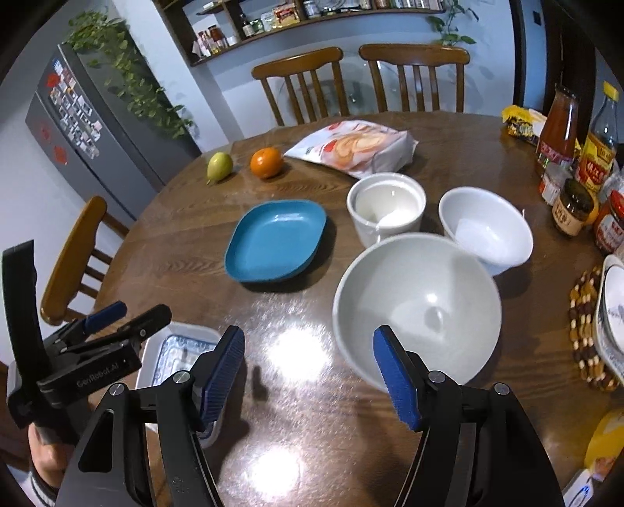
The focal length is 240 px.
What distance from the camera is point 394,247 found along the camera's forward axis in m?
0.210

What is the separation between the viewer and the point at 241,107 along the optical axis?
3.940 feet

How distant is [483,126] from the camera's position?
0.360 m

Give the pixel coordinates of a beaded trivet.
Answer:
[585,332]

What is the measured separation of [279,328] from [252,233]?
0.151 metres

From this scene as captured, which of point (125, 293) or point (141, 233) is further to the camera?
point (141, 233)

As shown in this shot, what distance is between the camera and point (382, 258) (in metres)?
0.213

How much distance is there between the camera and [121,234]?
24.02 inches

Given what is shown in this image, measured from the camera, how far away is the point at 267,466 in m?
0.175

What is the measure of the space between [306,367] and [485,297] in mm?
181

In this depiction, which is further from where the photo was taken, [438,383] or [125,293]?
[125,293]

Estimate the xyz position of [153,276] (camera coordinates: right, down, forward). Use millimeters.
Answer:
(-289, 18, 377)

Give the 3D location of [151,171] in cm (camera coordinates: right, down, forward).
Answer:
(-85.5, -51.5, 101.6)

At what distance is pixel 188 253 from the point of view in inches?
14.83

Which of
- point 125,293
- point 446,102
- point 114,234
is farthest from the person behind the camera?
point 114,234

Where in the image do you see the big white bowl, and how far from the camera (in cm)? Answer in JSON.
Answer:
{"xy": [417, 308], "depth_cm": 21.7}

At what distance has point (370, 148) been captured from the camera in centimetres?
29.6

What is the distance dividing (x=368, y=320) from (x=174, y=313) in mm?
274

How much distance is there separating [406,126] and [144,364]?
62.3 centimetres
